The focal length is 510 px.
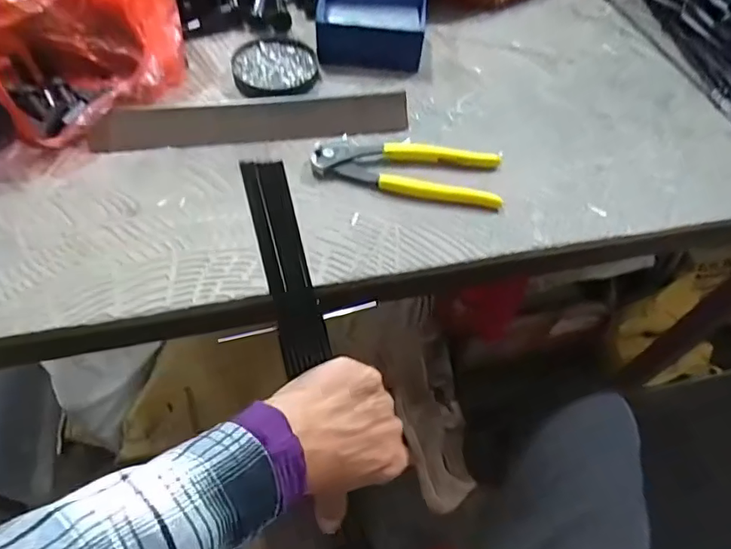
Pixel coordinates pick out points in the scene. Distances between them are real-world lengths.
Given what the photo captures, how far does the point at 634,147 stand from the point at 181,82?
0.450 meters

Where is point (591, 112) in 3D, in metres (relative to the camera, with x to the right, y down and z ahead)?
(0.229, -0.164, 0.518)

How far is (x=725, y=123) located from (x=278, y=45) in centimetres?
47.9

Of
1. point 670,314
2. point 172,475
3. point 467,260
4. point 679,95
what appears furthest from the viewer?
point 670,314

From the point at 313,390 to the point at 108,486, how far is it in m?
0.111

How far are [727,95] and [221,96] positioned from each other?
0.540m

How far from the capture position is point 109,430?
1025 mm

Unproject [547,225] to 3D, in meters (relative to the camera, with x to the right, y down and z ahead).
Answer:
(0.154, -0.042, 0.434)

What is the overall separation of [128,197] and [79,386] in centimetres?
73.9

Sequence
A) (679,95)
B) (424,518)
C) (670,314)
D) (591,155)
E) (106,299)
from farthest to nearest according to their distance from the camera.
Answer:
(670,314) → (424,518) → (679,95) → (591,155) → (106,299)

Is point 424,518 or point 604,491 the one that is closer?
point 604,491

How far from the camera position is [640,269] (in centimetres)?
104.0

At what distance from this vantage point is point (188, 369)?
1.036m

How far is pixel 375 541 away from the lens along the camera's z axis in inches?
34.82

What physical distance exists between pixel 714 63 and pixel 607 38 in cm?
12.0

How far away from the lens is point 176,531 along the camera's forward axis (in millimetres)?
206

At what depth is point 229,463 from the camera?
9.07 inches

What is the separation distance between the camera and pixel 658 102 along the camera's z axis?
21.61 inches

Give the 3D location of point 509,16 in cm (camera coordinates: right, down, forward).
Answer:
(17.8, -32.0, 63.6)

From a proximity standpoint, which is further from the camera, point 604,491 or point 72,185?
point 604,491

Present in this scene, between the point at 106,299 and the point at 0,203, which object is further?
the point at 0,203

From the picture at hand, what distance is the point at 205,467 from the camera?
0.224m

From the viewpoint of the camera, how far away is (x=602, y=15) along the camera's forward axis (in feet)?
2.082
